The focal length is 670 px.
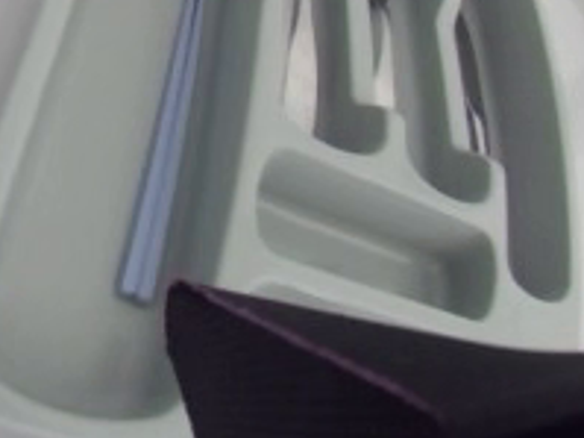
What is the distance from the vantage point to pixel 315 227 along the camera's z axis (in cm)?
28.1

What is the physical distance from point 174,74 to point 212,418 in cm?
20.7

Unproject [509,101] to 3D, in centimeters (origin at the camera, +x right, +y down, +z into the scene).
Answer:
(13.8, -6.5, 39.5)

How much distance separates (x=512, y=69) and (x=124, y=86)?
0.827 feet

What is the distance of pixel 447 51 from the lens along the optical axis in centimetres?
37.0

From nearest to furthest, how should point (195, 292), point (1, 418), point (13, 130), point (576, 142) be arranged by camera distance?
1. point (195, 292)
2. point (1, 418)
3. point (13, 130)
4. point (576, 142)

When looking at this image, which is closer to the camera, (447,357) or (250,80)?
(447,357)

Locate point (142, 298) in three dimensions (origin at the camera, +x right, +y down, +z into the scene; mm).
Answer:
(-53, 29, 236)

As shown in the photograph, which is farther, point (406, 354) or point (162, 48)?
point (162, 48)

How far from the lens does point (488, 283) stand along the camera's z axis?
0.954 feet

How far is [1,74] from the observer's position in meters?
0.242

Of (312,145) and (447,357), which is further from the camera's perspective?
(312,145)

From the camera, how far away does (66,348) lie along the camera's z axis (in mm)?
218

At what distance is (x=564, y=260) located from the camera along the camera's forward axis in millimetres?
325

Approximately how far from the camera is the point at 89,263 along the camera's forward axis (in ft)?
0.767

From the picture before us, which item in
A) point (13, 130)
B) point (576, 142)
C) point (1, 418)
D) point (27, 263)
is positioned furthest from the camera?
point (576, 142)

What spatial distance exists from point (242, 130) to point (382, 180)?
63 millimetres

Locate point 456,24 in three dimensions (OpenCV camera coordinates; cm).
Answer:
(11.7, -12.1, 42.9)

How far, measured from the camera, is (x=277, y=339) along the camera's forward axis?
0.086m

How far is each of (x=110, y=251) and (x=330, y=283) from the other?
8.1 cm

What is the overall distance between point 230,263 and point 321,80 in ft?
0.463

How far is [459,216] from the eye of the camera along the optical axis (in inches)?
11.23

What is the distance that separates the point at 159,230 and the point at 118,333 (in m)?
0.043
